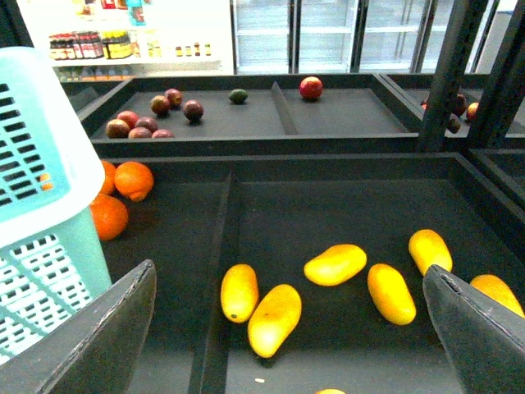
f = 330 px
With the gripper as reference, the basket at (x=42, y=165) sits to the left.
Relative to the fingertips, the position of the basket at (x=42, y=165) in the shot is higher.
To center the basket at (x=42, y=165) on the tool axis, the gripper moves 297 mm left and 102 mm down.
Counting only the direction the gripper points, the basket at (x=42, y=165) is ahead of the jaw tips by 312 mm.
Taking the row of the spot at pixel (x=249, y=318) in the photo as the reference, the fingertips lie above it.
